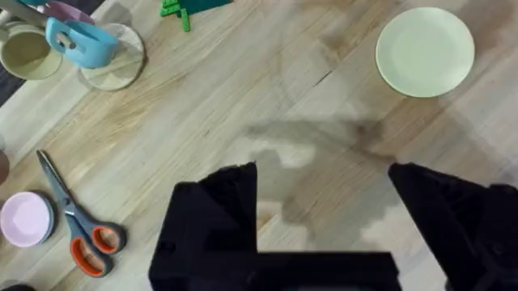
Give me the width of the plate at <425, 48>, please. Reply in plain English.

The span of the plate at <425, 48> from edge to edge is 4.5 inches.

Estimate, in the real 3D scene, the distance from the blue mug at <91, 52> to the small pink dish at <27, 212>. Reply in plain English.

Taking depth into account, the blue mug at <91, 52> and the small pink dish at <27, 212> are 10.8 inches apart.

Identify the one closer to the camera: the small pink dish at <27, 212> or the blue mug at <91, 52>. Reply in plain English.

Comparing the small pink dish at <27, 212> with the blue mug at <91, 52>, the nearer to the camera is the blue mug.

